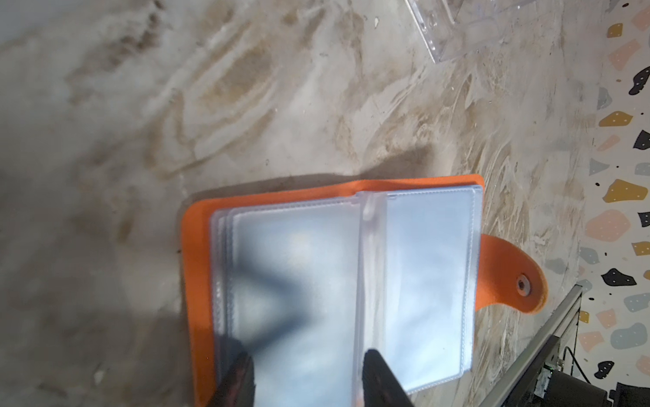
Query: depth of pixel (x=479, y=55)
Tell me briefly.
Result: Estimated at 0.204 m.
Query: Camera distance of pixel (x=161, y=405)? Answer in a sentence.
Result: Pixel (x=161, y=405) sits about 0.086 m away.
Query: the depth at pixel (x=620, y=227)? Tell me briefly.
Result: Approximately 0.572 m.
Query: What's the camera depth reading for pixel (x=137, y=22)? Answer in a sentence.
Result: That's 0.072 m.
